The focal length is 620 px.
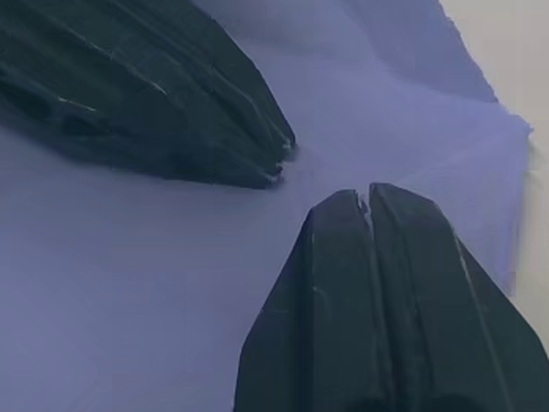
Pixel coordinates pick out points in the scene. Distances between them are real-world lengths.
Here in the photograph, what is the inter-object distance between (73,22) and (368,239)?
0.063 m

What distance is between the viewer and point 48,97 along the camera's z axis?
10.3cm

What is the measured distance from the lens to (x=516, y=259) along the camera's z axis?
111 mm

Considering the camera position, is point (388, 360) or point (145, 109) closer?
point (388, 360)

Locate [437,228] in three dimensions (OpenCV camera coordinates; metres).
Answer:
(0.020, 0.003, 0.075)

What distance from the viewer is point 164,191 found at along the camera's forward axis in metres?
0.117

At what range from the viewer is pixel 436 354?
0.201 feet

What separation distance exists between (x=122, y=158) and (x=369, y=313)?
0.211ft

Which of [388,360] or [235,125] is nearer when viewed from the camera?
[388,360]

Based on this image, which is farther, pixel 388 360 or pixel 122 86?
pixel 122 86

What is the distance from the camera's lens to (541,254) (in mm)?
115

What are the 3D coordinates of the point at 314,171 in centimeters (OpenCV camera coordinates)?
(0.8, -0.7, 11.6)

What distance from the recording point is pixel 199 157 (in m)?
0.110

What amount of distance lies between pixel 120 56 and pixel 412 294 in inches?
2.51

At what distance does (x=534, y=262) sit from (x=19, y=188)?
96 mm

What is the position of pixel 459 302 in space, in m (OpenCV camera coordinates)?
(0.020, 0.010, 0.066)

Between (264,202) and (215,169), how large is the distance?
0.011m

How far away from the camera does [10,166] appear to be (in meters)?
0.115

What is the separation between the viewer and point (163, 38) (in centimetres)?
10.6

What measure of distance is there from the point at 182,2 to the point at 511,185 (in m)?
0.071

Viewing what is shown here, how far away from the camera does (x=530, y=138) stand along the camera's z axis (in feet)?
0.409
